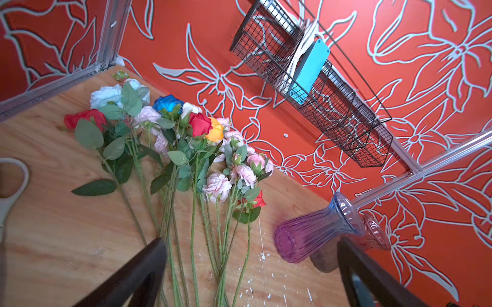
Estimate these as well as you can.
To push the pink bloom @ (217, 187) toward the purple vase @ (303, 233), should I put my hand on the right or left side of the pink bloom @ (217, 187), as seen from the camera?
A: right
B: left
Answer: B
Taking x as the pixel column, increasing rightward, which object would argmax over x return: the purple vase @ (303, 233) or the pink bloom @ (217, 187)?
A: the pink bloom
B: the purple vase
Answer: B
